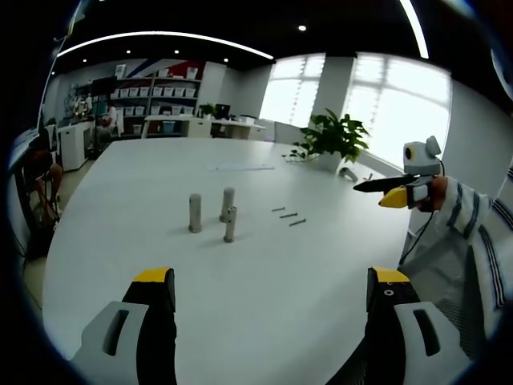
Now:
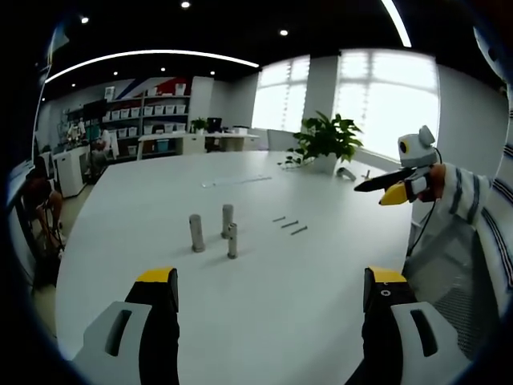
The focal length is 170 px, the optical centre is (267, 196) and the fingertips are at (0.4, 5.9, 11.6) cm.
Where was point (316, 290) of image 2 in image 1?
[310, 283]
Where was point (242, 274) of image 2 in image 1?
[239, 259]
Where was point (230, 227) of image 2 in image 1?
[230, 210]
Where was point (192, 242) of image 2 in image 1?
[190, 222]
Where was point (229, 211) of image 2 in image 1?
[230, 195]
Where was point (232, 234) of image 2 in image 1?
[231, 217]
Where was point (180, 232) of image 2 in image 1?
[179, 211]
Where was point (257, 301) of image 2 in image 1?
[251, 288]
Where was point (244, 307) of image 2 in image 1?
[237, 292]
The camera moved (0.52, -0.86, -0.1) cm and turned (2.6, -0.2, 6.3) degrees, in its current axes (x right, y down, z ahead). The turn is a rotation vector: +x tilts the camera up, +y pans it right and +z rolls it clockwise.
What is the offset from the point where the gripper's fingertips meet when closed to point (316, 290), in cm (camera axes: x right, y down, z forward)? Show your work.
In image 1: (310, 283)
Lens distortion: too large to triangulate
Depth by eye ≈ 21.9 cm
Right of the camera ≈ 7.2 cm
Down from the camera ≈ 14.2 cm
Offset = (right, down, depth) - fingertips = (7.2, 14.2, 21.9) - (0.4, 5.9, 11.6) = (6.8, 8.3, 10.3) cm
Is that point where the fingertips would close? no
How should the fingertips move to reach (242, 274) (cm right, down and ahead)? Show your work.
In image 1: (239, 259)
Lens distortion: small
Corrected for the turn = (239, 259) rotated by (-2.6, 0.2, -6.3) degrees = (247, 271)
Disparity in x = 247 - 242 = 5 px, too small to triangulate
Depth by eye ≈ 23.7 cm
Right of the camera ≈ -3.9 cm
Down from the camera ≈ 12.0 cm
Offset = (right, down, depth) - fingertips = (-3.9, 12.0, 23.7) - (0.4, 5.9, 11.6) = (-4.3, 6.1, 12.1) cm
Is that point where the fingertips would close? no
